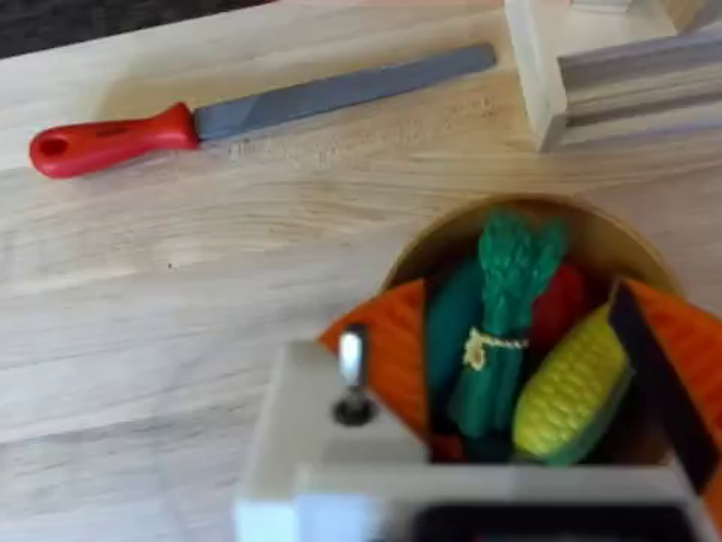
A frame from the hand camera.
> Range to the vegetable at (507, 325) (centimeters)? A rough figure will do. Answer in a sentence.
From the look of it, the vegetable at (507, 325) is 24 centimeters from the camera.
> Depth to pixel (236, 136), please. Measure in centimeters. A rough figure will do. Answer in a sentence.
The distance between the camera and pixel (236, 136) comes out to 37 centimeters.
> farther from camera: pixel (521, 220) or pixel (134, 366)? Answer in a sentence.
When pixel (521, 220) and pixel (134, 366) are compared by camera distance, the farther is pixel (134, 366).
> I'd like the distance from the camera to pixel (47, 331). Measure in centimeters. A rough figure will do. Answer in a sentence.
Pixel (47, 331) sits 36 centimeters from the camera.
> From this vantage point, how far off is pixel (113, 417) (centimeters)? A rough figure will do. Answer in a sentence.
The range from the camera to pixel (113, 417) is 35 centimeters.
> What is the depth value of pixel (570, 54) (centimeters)? A rough figure will do. Answer in a sentence.
Pixel (570, 54) lies at roughly 30 centimeters from the camera.
> So how far away from us is pixel (370, 267) in this picture (centimeters)? A rough figure will do. Answer in a sentence.
The distance between the lens and pixel (370, 267) is 34 centimeters.
